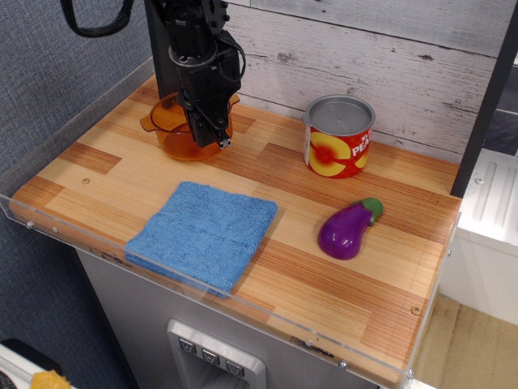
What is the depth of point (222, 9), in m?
0.39
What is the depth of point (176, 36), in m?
0.39
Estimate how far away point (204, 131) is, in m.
0.45
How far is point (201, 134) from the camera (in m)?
0.45
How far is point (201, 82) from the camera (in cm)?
41.8
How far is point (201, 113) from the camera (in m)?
0.44
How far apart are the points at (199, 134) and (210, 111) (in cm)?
3.6
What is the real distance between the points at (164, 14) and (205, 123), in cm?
10.0
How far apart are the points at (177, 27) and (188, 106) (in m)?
0.10
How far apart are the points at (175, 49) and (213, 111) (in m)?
0.06
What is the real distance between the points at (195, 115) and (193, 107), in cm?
3.0
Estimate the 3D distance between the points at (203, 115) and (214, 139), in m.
0.04
